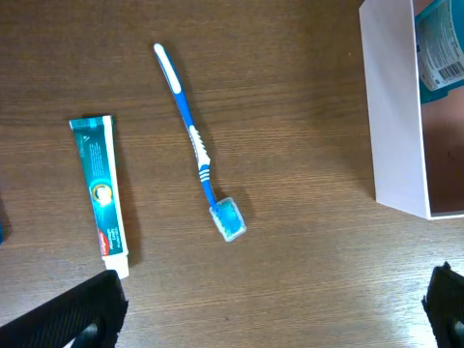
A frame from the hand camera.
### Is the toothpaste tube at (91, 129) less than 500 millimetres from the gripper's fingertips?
yes

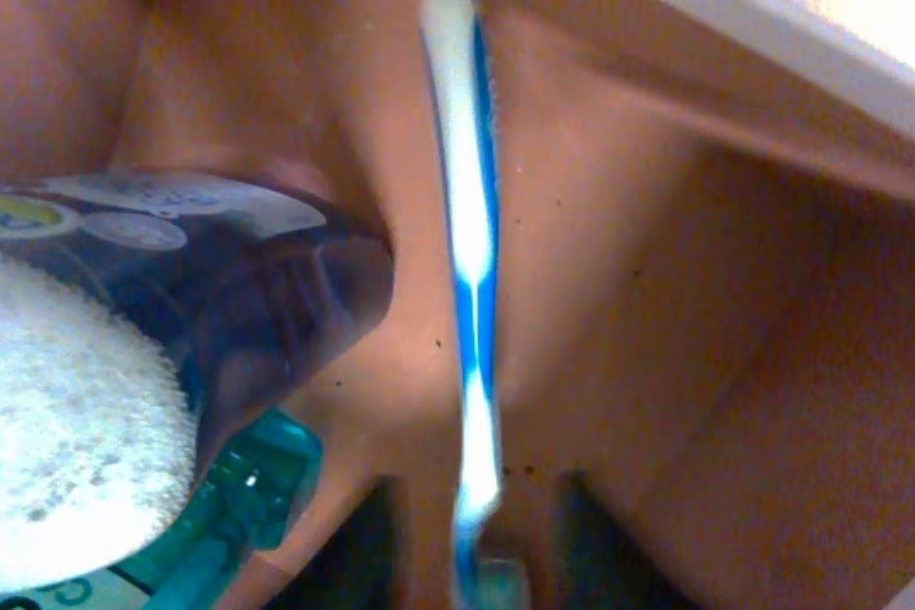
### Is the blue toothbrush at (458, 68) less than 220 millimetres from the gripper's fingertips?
yes

